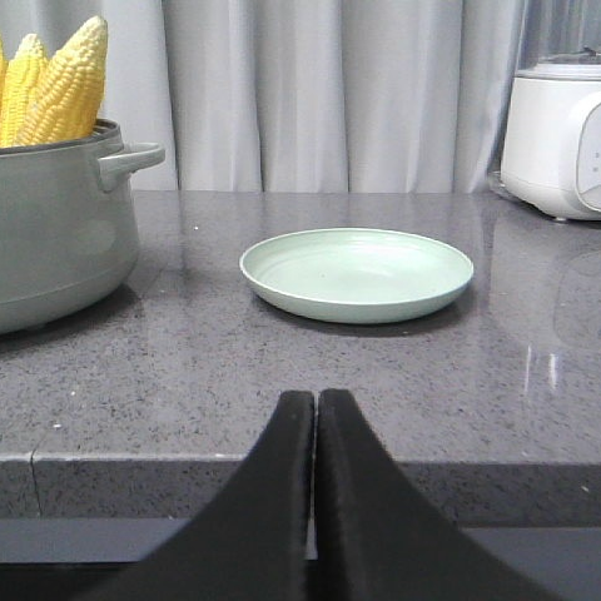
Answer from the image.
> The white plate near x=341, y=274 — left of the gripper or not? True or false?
False
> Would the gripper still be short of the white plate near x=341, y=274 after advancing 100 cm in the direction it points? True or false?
False
